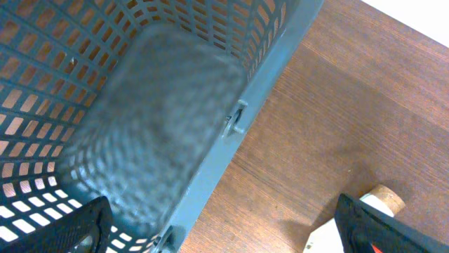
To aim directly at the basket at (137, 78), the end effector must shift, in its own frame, down.
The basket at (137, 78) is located 0.389 metres from the end effector's fingertips.
